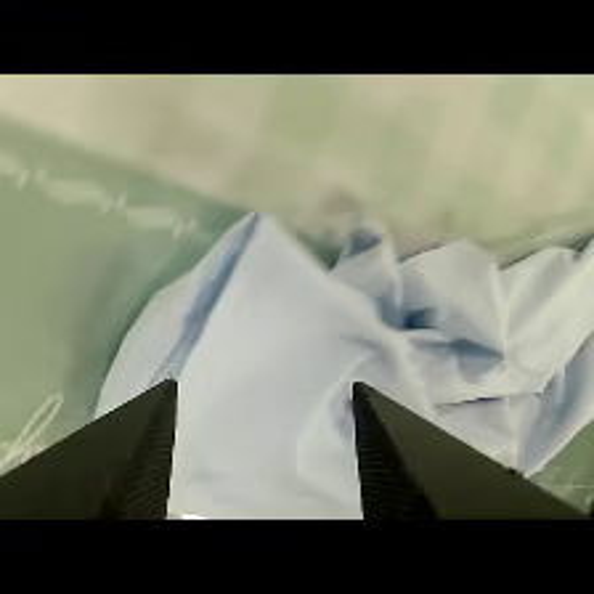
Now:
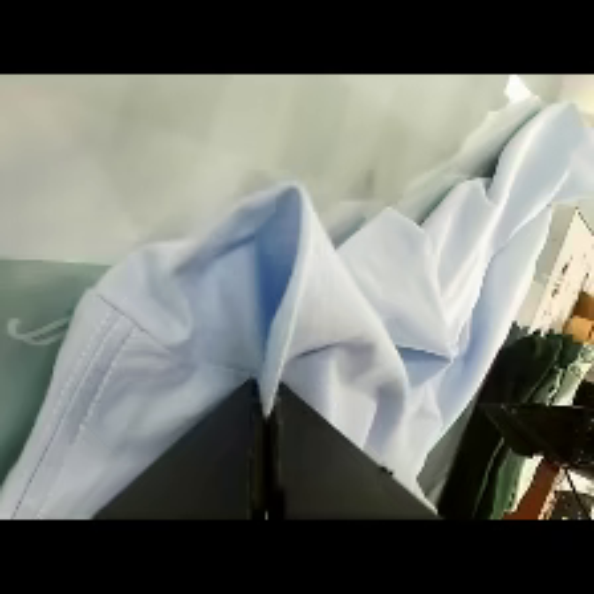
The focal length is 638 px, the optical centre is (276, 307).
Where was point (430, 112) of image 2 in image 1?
[509, 180]
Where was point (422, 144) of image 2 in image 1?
[502, 204]
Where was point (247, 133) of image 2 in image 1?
[347, 154]
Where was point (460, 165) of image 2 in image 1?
[544, 235]
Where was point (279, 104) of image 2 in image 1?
[372, 140]
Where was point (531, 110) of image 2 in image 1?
out of view
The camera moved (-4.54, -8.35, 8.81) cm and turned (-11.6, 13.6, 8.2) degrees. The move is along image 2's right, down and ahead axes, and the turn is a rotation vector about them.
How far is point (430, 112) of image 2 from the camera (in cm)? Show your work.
In image 1: (509, 180)
Lens distortion: small
With the camera's turn undone = (509, 180) rotated by (11.6, -13.6, -8.2) degrees = (328, 27)
Parallax in x = 328 - 430 = -102 px
Pixels from centre = 328 - 276 = 52 px
Depth = (focal length * move right - pixels from centre * move ahead) / parallax = (638 * (-4.54) - 52 * 8.81) / (-102) = (-2896.52 - 458.12) / (-102) = -3354.64 / (-102) = 32.9 cm
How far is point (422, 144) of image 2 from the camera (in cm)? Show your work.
In image 1: (502, 204)
Lens distortion: small
With the camera's turn undone = (502, 204) rotated by (11.6, -13.6, -8.2) degrees = (324, 53)
Parallax in x = 324 - 422 = -98 px
Pixels from centre = 324 - 276 = 48 px
Depth = (focal length * move right - pixels from centre * move ahead) / parallax = (638 * (-4.54) - 48 * 8.81) / (-98) = (-2896.52 - 422.88) / (-98) = -3319.4 / (-98) = 33.9 cm
